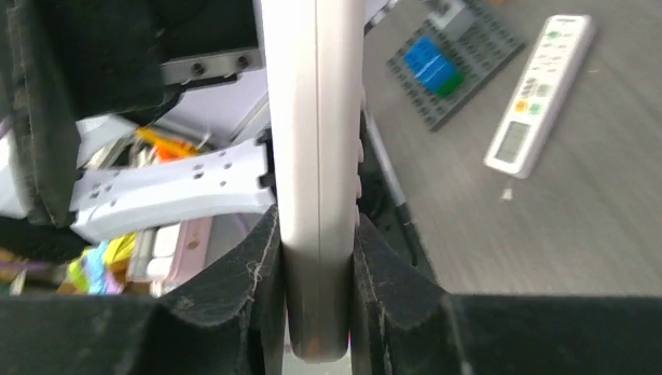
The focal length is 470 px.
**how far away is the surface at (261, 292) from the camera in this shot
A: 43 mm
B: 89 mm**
B

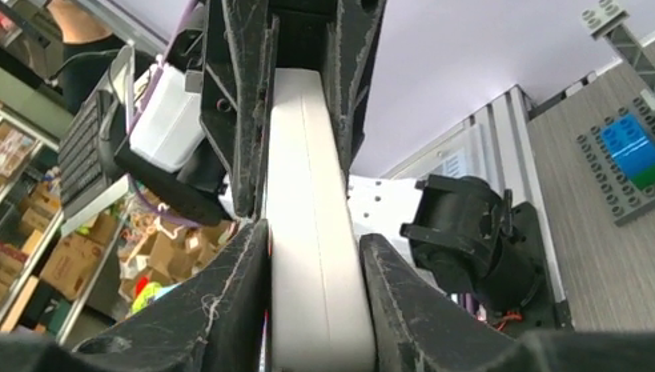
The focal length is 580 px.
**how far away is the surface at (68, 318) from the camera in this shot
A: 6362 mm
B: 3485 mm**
B

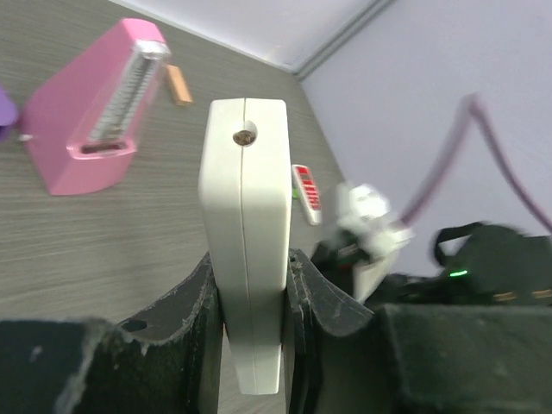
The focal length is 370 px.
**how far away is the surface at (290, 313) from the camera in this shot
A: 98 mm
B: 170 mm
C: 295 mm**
A

